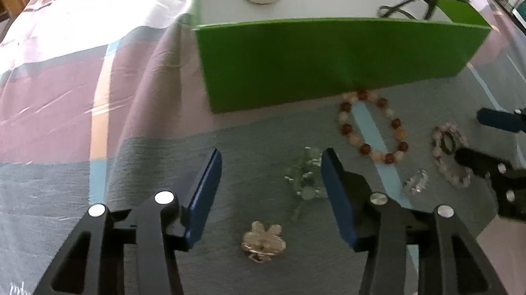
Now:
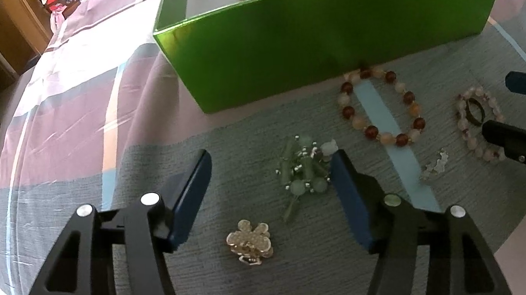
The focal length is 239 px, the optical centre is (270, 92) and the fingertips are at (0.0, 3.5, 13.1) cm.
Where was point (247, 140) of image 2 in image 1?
[256, 144]
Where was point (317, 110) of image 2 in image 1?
[319, 123]
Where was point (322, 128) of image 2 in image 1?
[324, 140]
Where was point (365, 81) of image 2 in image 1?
[361, 103]
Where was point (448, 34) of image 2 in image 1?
[433, 72]
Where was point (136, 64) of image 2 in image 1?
[132, 47]
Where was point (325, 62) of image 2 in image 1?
[328, 81]
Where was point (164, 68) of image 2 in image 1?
[167, 57]
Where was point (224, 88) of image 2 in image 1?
[236, 91]
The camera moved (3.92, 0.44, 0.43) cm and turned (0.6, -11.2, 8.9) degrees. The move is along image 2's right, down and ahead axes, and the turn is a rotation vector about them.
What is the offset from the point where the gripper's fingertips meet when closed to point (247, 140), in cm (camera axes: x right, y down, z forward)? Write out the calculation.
Match in image 1: (256, 144)
Lens distortion: small
With the camera's turn undone = (256, 144) rotated by (-0.6, 11.2, -8.9) degrees = (311, 145)
Parallax in x = 311 - 247 = 64 px
Pixels from centre = 311 - 270 = 41 px
Depth = (focal length * move right - pixels from centre * move ahead) / parallax = (239 * 3.92 - 41 * 0.43) / 64 = (936.88 - 17.63) / 64 = 919.25 / 64 = 14.4 cm
Right of the camera = (x - centre x) * depth / focal length = (247 - 270) * 14.4 / 239 = -1.4 cm
Down from the camera = (y - centre y) * depth / focal length = (140 - 92) * 14.4 / 239 = 2.9 cm
Offset = (right, down, depth) - fingertips = (-1.4, 2.9, 14.4) - (0.0, 3.5, 13.1) = (-1.4, -0.6, 1.3) cm
Would closing now pinch that exact spot? maybe
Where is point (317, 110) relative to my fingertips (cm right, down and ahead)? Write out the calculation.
Match in image 1: (319, 123)
Lens distortion: small
With the camera's turn undone = (319, 123) rotated by (-0.6, 11.2, -8.9) degrees = (375, 115)
Parallax in x = 375 - 317 = 58 px
Pixels from centre = 375 - 270 = 105 px
Depth = (focal length * move right - pixels from centre * move ahead) / parallax = (239 * 3.92 - 105 * 0.43) / 58 = (936.88 - 45.15) / 58 = 891.73 / 58 = 15.4 cm
Right of the camera = (x - centre x) * depth / focal length = (317 - 270) * 15.4 / 239 = 3.0 cm
Down from the camera = (y - centre y) * depth / focal length = (110 - 92) * 15.4 / 239 = 1.2 cm
Offset = (right, down, depth) - fingertips = (3.0, 1.2, 15.4) - (0.0, 3.5, 13.1) = (3.0, -2.3, 2.3) cm
Would closing now pinch that exact spot? no
